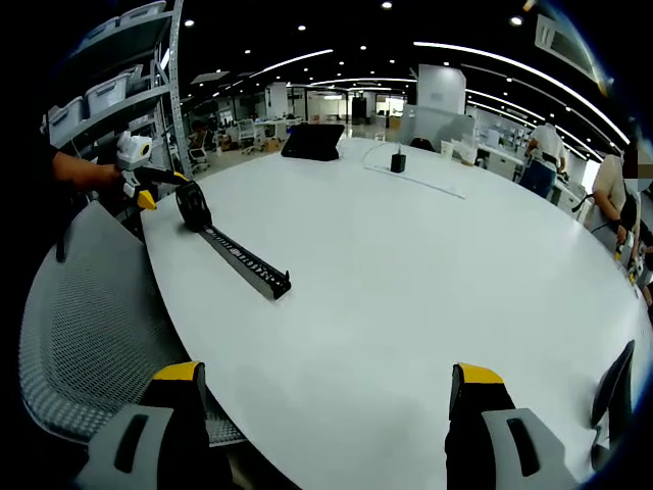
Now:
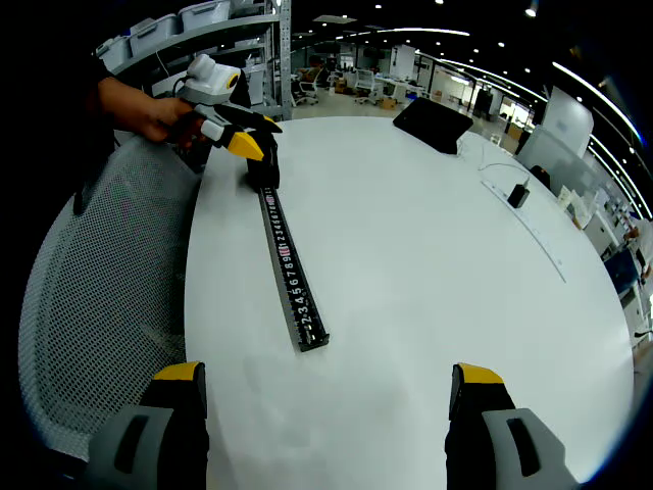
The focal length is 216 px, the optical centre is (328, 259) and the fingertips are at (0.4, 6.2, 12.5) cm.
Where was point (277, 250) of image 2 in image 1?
[230, 253]
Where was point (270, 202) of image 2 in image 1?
[211, 232]
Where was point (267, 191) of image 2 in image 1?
[205, 227]
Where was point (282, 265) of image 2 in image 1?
[239, 260]
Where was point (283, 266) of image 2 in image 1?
[241, 260]
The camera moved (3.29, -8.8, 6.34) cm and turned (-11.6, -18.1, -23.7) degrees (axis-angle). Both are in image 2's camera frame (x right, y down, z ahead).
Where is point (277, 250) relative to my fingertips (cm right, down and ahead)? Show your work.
Same point in image 1: (230, 253)
Lens distortion: small
Corrected for the turn = (230, 253) rotated by (11.6, 18.1, 23.7) degrees = (319, 187)
Disparity in y = 187 - 250 = -63 px
Pixels from centre = 187 - 259 = -72 px
Depth = (focal length · move down - pixels from centre · move ahead) / disparity = (216 · (-8.8) - (-72) · 6.34) / (-63) = (-1900.8 - (-456.48)) / (-63) = -1444.32 / (-63) = 22.9 cm
Right of the camera ≈ -5.6 cm
Down from the camera ≈ -0.9 cm
Offset = (right, down, depth) - fingertips = (-5.6, -0.9, 22.9) - (0.4, 6.2, 12.5) = (-6.0, -7.1, 10.4) cm
Would the fingertips close on that exact spot? no
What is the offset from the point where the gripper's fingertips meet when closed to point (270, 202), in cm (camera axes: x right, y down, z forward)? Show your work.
Same point in image 1: (211, 232)
Lens distortion: too large to triangulate
Depth by eye ≈ 27.4 cm
Right of the camera ≈ -7.7 cm
Down from the camera ≈ -7.5 cm
Offset = (right, down, depth) - fingertips = (-7.7, -7.5, 27.4) - (0.4, 6.2, 12.5) = (-8.1, -13.7, 14.9) cm
Would the fingertips close on that exact spot? no
